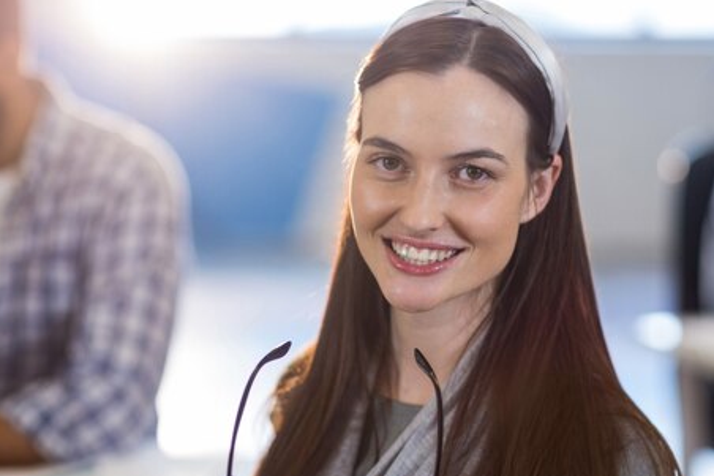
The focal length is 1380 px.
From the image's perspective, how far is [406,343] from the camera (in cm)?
109

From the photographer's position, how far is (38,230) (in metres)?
2.20

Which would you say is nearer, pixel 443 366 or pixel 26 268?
pixel 443 366

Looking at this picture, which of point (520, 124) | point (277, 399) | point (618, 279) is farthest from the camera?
point (618, 279)

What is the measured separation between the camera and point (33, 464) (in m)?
1.97

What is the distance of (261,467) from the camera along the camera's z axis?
1210 millimetres

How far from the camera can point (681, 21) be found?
938 cm

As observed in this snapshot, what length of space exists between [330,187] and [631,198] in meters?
2.07

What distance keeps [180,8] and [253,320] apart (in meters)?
3.12

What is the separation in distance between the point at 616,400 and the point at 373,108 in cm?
29

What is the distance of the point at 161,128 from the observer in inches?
369

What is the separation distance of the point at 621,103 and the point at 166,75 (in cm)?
311

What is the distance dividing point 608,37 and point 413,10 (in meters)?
8.67

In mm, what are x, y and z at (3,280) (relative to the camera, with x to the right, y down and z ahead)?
(-557, 67, 2182)

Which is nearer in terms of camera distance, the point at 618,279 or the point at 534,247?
the point at 534,247

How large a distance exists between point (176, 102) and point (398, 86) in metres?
8.49

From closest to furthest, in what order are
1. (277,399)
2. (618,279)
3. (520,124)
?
1. (520,124)
2. (277,399)
3. (618,279)

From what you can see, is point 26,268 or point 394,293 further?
point 26,268

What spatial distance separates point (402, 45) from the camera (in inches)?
39.6

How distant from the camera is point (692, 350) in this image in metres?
3.27

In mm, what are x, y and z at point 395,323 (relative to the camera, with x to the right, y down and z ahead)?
(31, 68, 1105)

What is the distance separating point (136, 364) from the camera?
2.09 m

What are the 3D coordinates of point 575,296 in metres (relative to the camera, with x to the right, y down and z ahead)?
(0.17, 0.05, 1.07)
